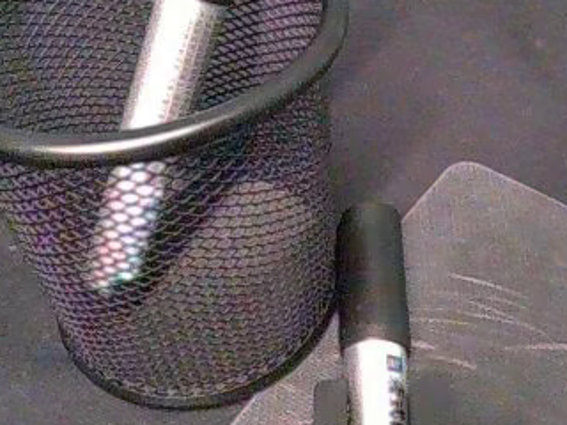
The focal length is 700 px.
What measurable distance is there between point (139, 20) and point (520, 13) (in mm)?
188

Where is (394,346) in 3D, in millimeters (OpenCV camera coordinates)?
(26, 31, 160)

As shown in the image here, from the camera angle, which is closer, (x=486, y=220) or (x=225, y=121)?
(x=225, y=121)

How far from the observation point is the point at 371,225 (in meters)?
0.185

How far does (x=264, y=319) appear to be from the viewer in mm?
176

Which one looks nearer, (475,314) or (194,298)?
(194,298)

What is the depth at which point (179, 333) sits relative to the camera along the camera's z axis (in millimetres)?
165

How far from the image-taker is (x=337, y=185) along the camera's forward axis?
9.34 inches

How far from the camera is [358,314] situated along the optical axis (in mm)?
171

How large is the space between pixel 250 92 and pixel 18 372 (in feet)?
0.380

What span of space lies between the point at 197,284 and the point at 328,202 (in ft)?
0.142

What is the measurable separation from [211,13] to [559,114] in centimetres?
15.2

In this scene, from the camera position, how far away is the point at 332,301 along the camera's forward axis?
0.191 metres

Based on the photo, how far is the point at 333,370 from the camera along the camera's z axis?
190 millimetres

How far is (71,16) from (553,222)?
0.158 meters

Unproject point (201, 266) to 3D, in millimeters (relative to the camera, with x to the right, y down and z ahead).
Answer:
(-17, 11, 151)

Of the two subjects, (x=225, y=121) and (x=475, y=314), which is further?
(x=475, y=314)

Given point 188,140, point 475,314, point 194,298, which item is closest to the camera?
point 188,140

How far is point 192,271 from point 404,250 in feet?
0.286

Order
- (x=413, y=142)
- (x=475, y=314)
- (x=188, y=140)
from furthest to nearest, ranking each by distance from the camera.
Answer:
(x=413, y=142), (x=475, y=314), (x=188, y=140)

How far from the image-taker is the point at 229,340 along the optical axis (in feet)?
0.567

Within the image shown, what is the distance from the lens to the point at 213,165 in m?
0.131

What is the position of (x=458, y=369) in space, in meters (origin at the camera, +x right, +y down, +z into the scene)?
(0.048, 0.043, 0.190)
